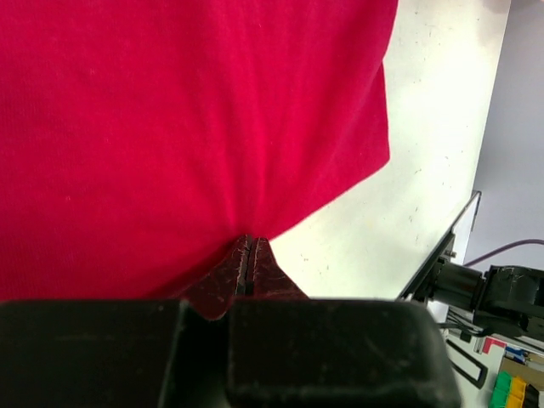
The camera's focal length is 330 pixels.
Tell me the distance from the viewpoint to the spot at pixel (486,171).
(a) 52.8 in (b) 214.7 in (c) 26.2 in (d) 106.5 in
(c)

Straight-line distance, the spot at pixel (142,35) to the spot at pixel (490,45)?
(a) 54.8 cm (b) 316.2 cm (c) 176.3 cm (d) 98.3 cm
(a)

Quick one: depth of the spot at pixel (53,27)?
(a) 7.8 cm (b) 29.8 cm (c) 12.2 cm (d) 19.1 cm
(a)

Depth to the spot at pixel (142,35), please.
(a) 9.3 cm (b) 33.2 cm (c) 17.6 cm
(a)

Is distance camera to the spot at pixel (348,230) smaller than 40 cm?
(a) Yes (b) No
(a)

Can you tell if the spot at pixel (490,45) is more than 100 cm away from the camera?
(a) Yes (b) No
(b)

